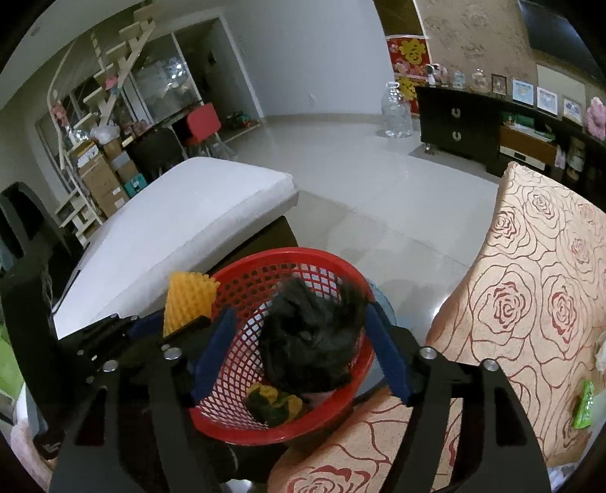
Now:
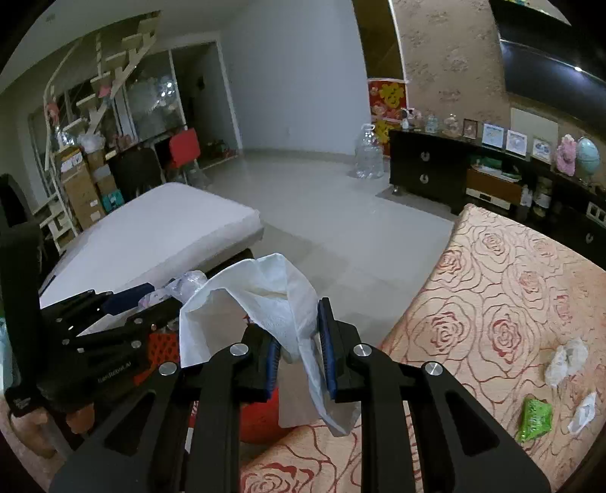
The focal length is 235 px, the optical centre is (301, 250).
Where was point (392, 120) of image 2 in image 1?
[417, 77]
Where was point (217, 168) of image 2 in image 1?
[240, 139]
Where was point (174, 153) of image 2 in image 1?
[193, 129]
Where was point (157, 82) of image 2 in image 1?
[166, 64]
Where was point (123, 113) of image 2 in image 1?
[135, 100]
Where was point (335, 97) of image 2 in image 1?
[354, 57]
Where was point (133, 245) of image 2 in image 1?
[157, 226]
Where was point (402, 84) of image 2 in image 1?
[423, 40]
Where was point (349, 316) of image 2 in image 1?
[391, 282]
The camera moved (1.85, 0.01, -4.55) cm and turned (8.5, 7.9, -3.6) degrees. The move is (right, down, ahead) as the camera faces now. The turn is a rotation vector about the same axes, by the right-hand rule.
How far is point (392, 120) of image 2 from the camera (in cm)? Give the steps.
Match in image 1: (417, 77)
Lens distortion: too large to triangulate
Depth by eye ≈ 152.2 cm
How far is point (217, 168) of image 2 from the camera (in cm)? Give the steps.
Match in image 1: (240, 139)
Lens distortion: too large to triangulate
Depth by eye ≈ 304.3 cm
